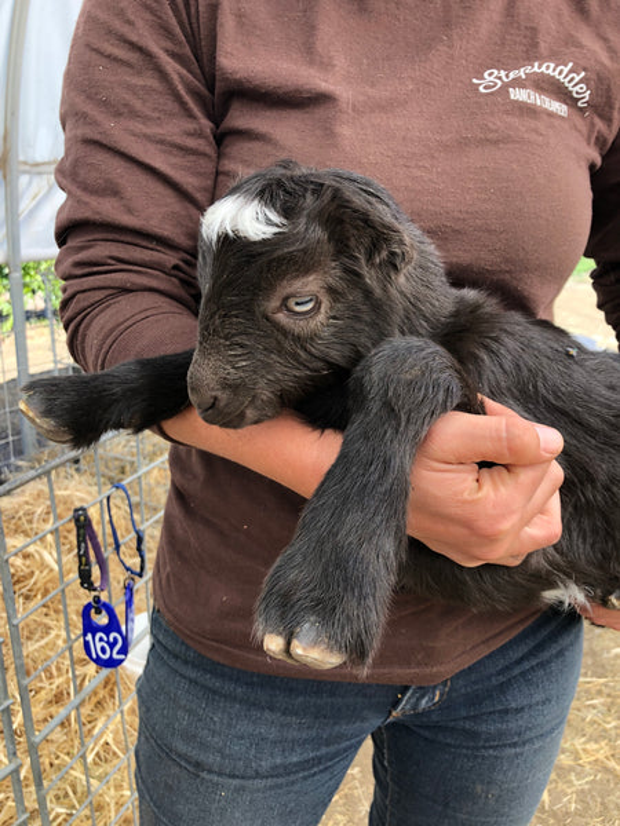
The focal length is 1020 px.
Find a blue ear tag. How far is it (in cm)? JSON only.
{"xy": [105, 635], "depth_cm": 91.4}
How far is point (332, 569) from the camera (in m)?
0.505
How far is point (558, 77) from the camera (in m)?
0.650
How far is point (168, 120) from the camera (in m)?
0.629
